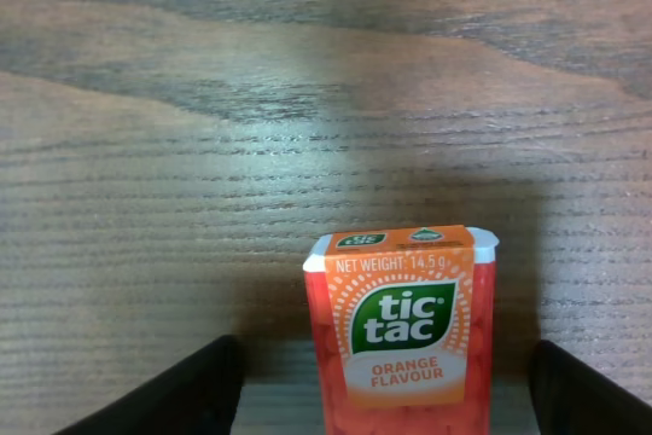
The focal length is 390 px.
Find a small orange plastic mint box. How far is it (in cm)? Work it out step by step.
Location: (401, 282)
Edges: (313, 330), (490, 330)
Apparent size = 490 − 313 = 177 px
Physical size ≈ 3.7 cm
Distance from the camera = focal length × physical size / apparent size = 390 × 3.7 / 177 = 8.2 cm
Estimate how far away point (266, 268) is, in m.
0.092
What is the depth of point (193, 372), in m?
0.080
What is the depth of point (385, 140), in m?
0.085
